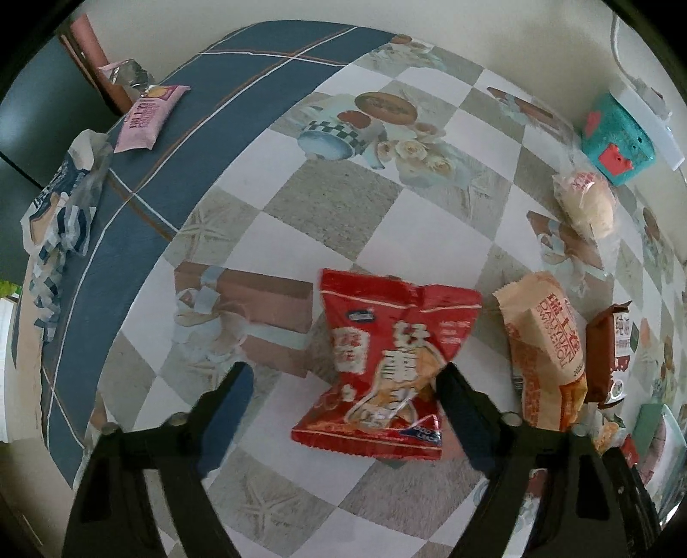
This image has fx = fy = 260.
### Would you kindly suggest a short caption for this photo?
A robot gripper faces a packet on a table scattered with wrapped items.

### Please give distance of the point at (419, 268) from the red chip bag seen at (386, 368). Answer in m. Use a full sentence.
The vector from the point at (419, 268) to the red chip bag seen at (386, 368) has a length of 0.069 metres.

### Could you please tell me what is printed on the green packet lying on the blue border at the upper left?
The packet on the blue border at the upper left is pink rather than green, and its print is too small to read clearly.

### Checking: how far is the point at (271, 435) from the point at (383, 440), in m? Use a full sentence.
The distance separating the point at (271, 435) and the point at (383, 440) is roughly 0.064 metres.

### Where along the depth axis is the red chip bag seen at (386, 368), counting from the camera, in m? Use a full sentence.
The distance between the lens and the red chip bag seen at (386, 368) is 0.094 metres.

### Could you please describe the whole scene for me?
A table with a patterned, checkered covering holds several wrapped packets, with a shiny red one near the middle between dark gripper fingers. More packets in orange, brown and clear wrapping sit on the right, along with a teal container, and a small pink packet lies on the blue border at the upper left. A pale wall is behind the table.

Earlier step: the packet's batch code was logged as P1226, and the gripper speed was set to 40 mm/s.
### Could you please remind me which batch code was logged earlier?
The batch code logged earlier was P1226.

